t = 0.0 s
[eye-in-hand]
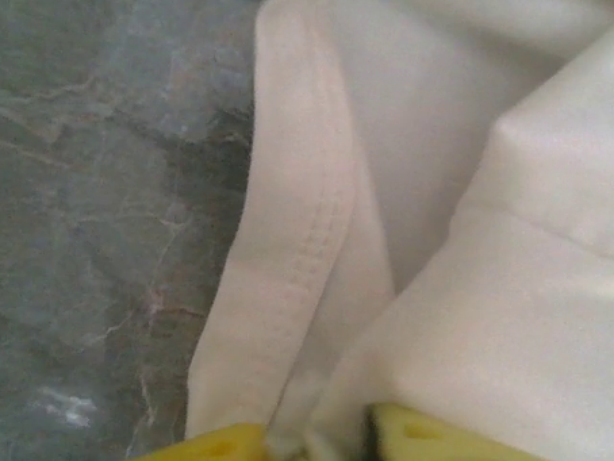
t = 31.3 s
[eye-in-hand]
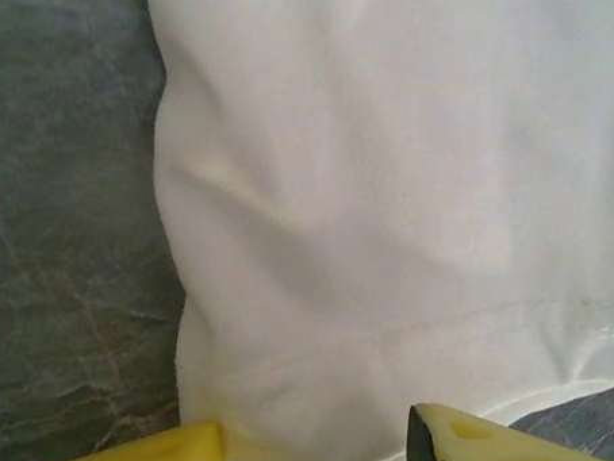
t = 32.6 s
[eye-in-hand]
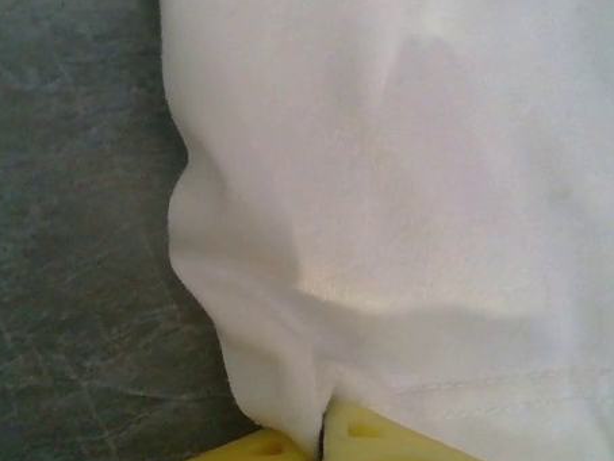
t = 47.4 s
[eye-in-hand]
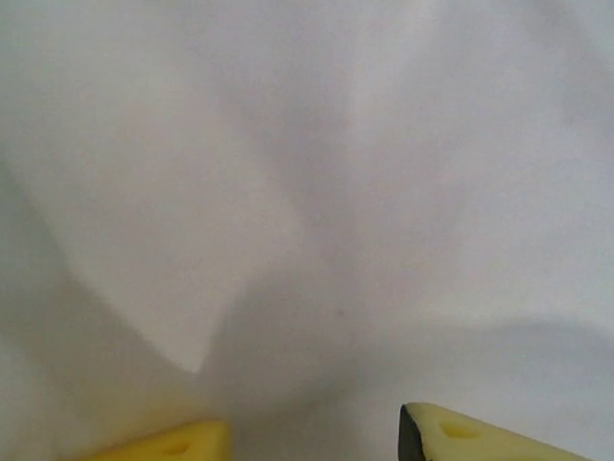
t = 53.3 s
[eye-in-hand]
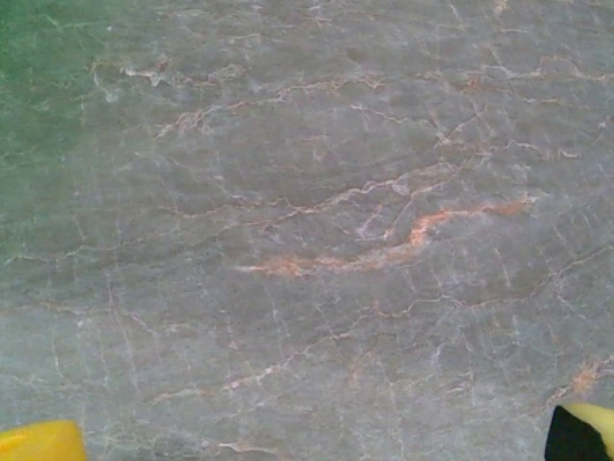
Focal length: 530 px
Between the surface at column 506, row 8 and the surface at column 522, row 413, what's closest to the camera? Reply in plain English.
Measured from the camera, the closer of the surface at column 506, row 8 and the surface at column 522, row 413 is the surface at column 522, row 413.
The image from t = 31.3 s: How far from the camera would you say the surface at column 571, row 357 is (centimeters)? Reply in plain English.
The camera is separated from the surface at column 571, row 357 by 12.7 centimeters.
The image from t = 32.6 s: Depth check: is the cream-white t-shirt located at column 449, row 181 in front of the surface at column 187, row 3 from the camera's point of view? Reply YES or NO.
NO.
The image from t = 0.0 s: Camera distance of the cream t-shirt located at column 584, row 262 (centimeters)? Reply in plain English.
The distance between the camera and the cream t-shirt located at column 584, row 262 comes out to 9.4 centimeters.
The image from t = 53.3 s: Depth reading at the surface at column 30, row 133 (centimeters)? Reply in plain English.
From where the picture was taken, the surface at column 30, row 133 is about 25.5 centimeters away.
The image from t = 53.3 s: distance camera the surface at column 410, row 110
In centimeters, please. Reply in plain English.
The range from the camera to the surface at column 410, row 110 is 31.6 centimeters.
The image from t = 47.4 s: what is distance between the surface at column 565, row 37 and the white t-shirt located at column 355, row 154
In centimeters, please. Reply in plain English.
The real-world distance between the surface at column 565, row 37 and the white t-shirt located at column 355, row 154 is approximately 8.6 centimeters.
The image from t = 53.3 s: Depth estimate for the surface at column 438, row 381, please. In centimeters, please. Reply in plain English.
The camera sees the surface at column 438, row 381 at a depth of 25.2 centimeters.
